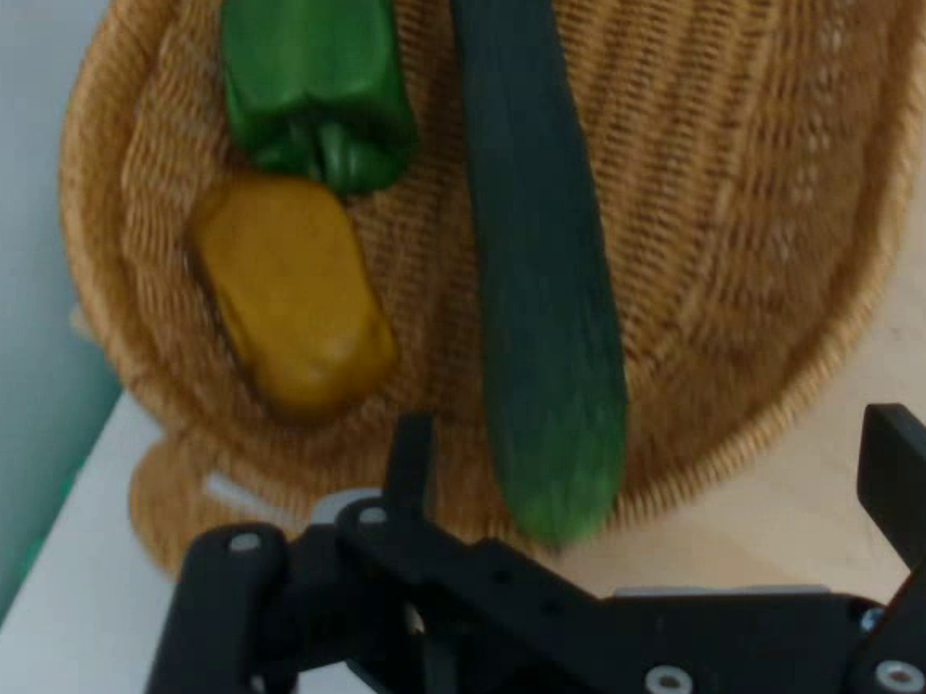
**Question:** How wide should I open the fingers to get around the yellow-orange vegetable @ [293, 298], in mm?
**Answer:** roughly 48 millimeters

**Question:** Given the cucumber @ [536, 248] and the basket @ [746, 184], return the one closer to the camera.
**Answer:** The cucumber sits closer.

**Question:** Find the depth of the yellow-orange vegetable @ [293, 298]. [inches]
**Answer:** 12.1 inches.

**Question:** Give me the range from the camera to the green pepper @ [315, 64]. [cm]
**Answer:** Estimated at 32.1 centimeters.

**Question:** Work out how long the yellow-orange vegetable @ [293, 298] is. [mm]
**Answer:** Roughly 87 millimeters.

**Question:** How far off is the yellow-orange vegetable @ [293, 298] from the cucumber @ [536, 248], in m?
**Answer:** About 0.083 meters, straight-line.

